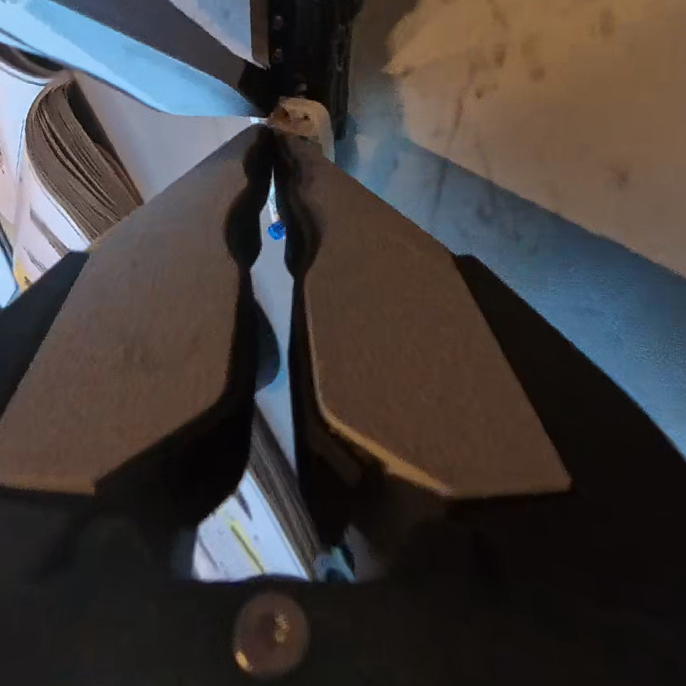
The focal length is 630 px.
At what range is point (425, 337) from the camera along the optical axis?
85 millimetres

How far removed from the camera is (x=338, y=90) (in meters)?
0.134

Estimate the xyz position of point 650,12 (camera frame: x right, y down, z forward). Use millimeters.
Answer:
(44, -49, 88)

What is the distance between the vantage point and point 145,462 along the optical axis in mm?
69

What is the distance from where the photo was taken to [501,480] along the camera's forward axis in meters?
0.072

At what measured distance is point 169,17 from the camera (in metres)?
0.101

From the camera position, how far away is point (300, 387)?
0.080m

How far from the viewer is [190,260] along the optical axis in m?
0.091

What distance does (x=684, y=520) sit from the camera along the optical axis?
71 mm

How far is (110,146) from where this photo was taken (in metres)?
0.255
